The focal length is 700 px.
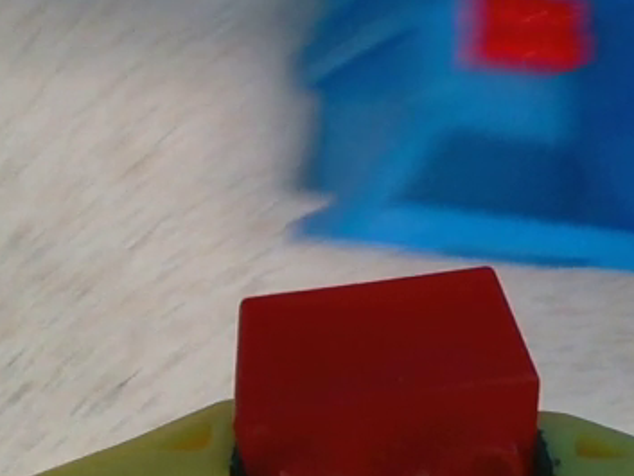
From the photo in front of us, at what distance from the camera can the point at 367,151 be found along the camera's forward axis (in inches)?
8.05

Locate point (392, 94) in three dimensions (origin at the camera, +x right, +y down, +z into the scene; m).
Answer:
(0.021, -0.039, 0.186)

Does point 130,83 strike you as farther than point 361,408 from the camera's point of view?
Yes

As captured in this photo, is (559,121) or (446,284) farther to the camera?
(559,121)

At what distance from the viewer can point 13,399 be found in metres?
0.237

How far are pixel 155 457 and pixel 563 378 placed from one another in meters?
0.277

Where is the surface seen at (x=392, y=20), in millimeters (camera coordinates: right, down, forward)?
(20, -59, 185)

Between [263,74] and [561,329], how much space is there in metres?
0.178

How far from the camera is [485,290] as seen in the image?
0.277 feet

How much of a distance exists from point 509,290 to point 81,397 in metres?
0.178

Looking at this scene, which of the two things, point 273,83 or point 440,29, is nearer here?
point 440,29

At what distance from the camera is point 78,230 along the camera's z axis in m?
0.245

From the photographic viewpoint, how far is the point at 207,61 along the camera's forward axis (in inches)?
10.29

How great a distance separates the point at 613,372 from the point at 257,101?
0.697ft

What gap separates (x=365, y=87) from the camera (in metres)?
0.211

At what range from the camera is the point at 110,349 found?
9.76 inches

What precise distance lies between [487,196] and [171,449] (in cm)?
24.4

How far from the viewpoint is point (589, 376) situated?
32.5cm

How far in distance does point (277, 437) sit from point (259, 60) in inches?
8.43

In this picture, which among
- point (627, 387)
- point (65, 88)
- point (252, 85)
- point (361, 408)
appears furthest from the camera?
point (627, 387)

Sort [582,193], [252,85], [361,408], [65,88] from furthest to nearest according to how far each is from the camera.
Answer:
[582,193] > [252,85] > [65,88] > [361,408]

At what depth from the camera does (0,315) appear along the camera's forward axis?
0.236m

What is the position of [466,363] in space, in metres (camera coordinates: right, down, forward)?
(0.016, 0.014, 0.075)
